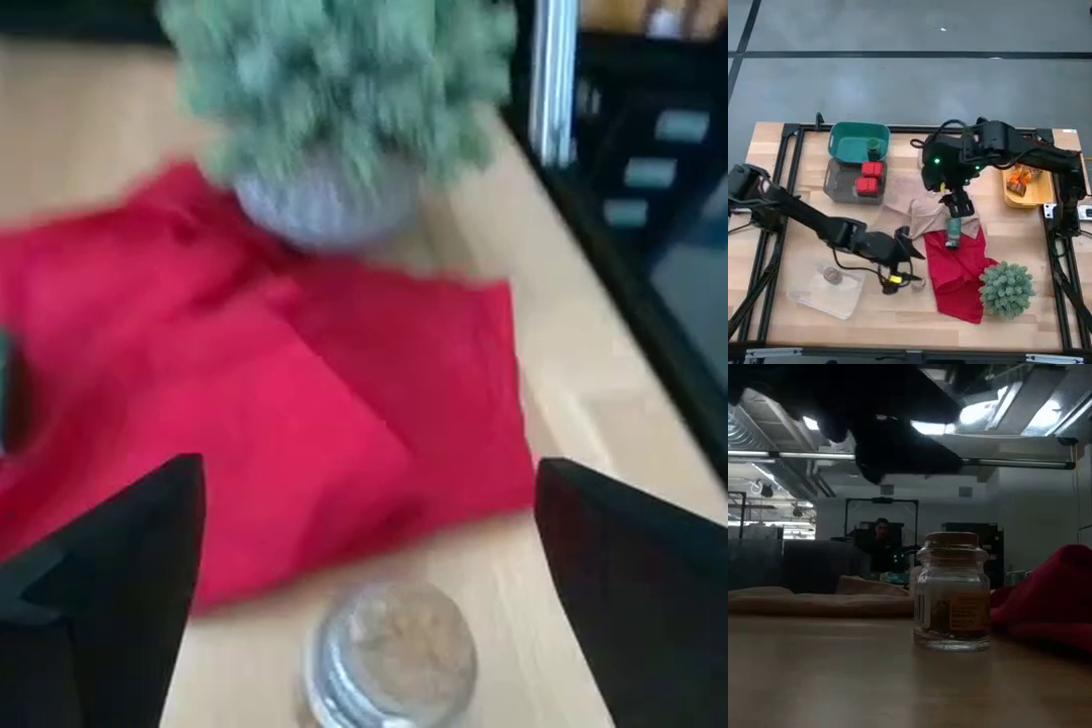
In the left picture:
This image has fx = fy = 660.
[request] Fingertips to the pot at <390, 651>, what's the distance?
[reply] Close to 5.9 centimeters.
